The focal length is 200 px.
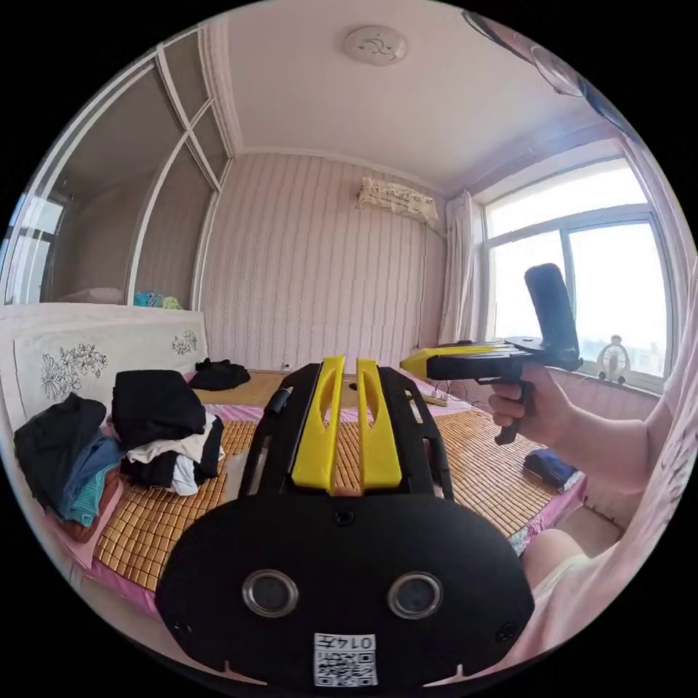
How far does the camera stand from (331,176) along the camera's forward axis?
179.9cm

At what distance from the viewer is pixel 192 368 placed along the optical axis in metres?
1.416

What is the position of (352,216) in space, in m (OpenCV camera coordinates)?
(-0.019, -1.510, 1.957)

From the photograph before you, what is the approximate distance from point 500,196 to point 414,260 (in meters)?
1.476

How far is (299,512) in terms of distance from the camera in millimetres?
45

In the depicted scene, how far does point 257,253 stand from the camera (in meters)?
1.778

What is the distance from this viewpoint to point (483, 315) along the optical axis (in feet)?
6.873

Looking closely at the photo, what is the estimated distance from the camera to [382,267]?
2160 mm

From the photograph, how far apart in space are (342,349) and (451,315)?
1328 mm

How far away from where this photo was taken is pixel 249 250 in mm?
1748

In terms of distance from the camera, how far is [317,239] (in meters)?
1.919

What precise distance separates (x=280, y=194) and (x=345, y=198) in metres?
0.719

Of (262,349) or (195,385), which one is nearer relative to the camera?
(195,385)

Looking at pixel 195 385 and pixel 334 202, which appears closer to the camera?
pixel 195 385

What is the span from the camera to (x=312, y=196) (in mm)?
1803

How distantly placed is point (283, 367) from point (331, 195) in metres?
1.947

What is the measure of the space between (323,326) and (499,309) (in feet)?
6.568

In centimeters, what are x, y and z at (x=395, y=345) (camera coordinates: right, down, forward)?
(49.5, -9.8, 239.0)

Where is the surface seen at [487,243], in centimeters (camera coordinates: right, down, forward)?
(164.0, -135.9, 198.1)

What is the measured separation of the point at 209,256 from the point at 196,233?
11.64 inches
